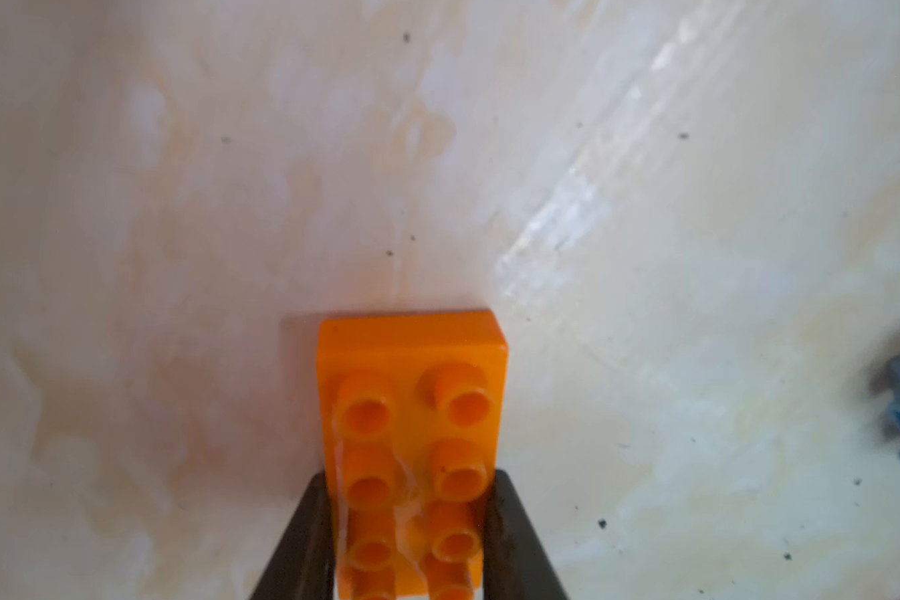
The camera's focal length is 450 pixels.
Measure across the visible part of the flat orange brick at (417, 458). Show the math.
Actual size ≈ 5.5 cm
Edges: (409, 315), (426, 596)
Size in the image = √((426 - 409)² + (596 - 315)²) = 282 px
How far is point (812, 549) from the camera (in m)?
0.117
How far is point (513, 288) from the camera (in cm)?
8.0
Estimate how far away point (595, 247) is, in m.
0.078
